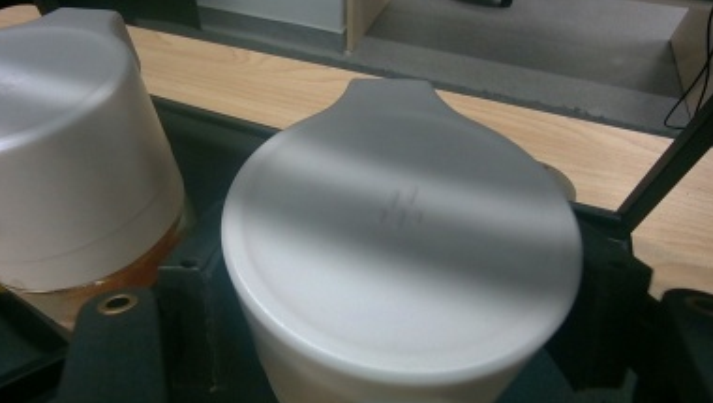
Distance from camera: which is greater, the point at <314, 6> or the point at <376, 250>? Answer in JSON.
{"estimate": "point at <314, 6>"}
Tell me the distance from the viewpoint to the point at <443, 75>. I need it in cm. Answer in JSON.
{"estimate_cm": 154.4}
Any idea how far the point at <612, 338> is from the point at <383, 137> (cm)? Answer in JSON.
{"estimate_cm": 5.3}
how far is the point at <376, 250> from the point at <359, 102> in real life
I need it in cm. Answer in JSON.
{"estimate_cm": 3.5}
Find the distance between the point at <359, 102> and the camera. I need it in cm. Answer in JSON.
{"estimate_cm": 8.2}
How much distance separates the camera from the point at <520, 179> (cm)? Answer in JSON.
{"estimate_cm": 6.9}
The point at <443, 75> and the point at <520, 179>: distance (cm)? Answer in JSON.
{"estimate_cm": 157.8}
